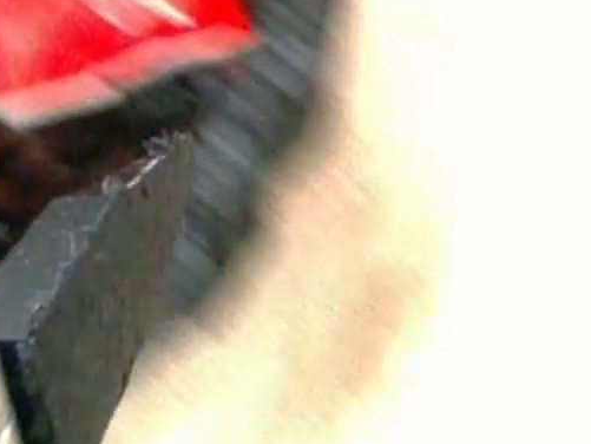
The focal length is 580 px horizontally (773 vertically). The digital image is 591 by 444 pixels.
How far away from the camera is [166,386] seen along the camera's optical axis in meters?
0.448

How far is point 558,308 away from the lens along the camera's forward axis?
0.398 m

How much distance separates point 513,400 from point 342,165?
7.67 inches

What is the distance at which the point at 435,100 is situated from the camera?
48.5cm

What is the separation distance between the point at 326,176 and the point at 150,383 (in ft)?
0.584

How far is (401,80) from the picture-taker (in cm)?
50.1

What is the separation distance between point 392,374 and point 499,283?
0.095 meters

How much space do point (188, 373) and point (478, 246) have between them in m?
0.229

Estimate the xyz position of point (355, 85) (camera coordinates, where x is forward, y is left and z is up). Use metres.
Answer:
(0.509, -0.056, 0.092)

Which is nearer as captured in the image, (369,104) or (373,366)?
(373,366)

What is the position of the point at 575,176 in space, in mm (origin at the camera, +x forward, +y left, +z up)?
(431, -224, 27)

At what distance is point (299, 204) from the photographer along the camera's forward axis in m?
0.477

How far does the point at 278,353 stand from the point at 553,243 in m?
0.216

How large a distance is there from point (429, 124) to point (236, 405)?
0.229 metres

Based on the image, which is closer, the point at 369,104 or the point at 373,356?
the point at 373,356

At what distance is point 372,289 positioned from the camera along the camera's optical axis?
17.21 inches

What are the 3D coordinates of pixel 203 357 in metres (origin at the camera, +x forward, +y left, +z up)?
(0.449, 0.065, -0.074)

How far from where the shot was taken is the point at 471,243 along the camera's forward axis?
1.415ft

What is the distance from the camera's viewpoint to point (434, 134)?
474 mm

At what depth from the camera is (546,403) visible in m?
0.378
